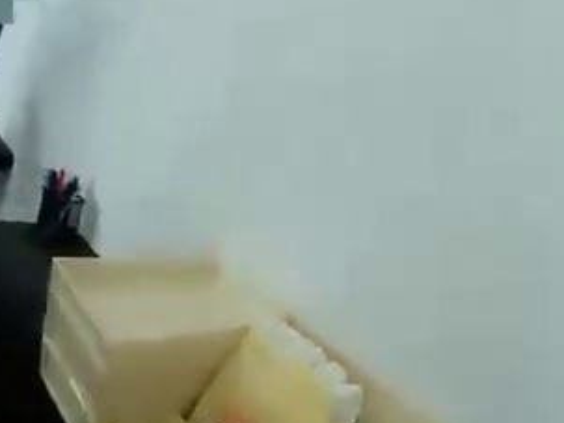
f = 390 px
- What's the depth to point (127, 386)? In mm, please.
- 264 millimeters
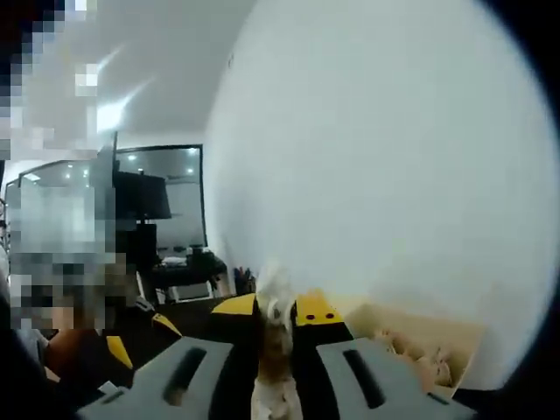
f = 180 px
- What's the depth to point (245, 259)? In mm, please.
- 893 millimeters
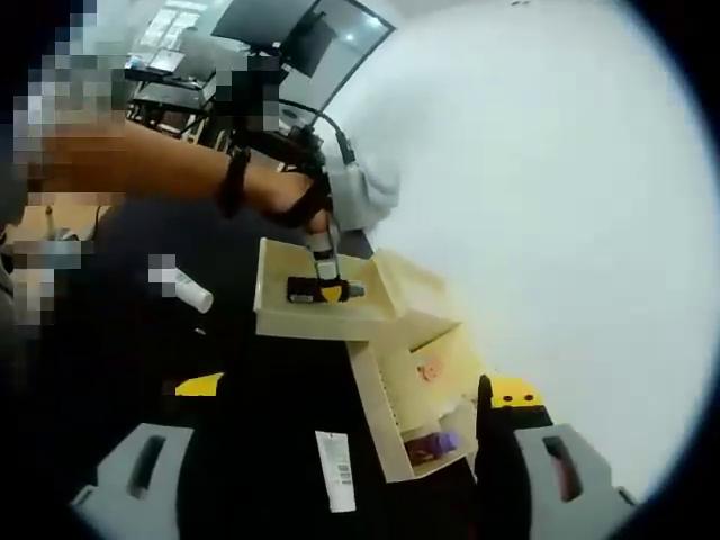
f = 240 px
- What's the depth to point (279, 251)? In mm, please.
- 336 millimeters
